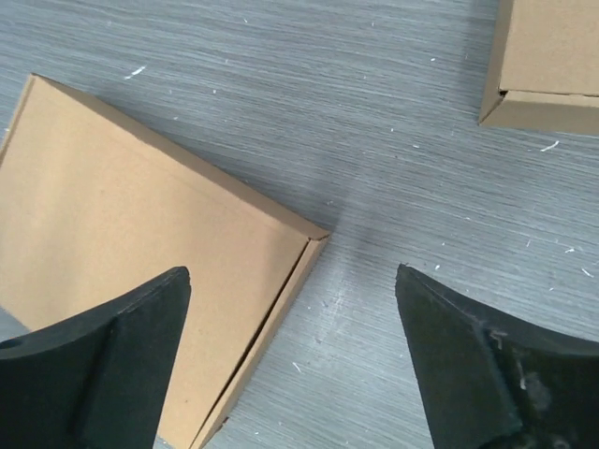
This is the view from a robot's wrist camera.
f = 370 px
Need to know the nearer one: the spot at pixel [522, 426] or the spot at pixel [528, 217]. The spot at pixel [522, 426] is nearer the lens.
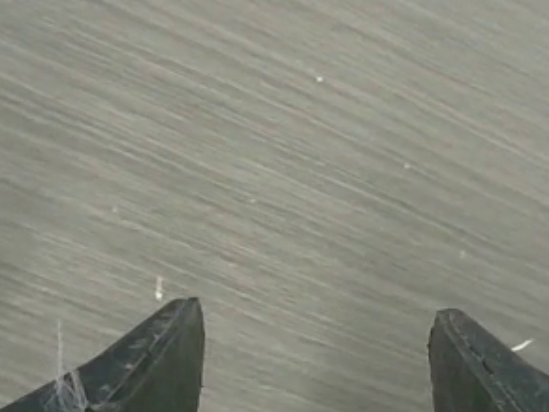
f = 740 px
Need to know the nearer one: the spot at pixel [91, 394] or the spot at pixel [275, 190]. The spot at pixel [91, 394] is nearer the lens.
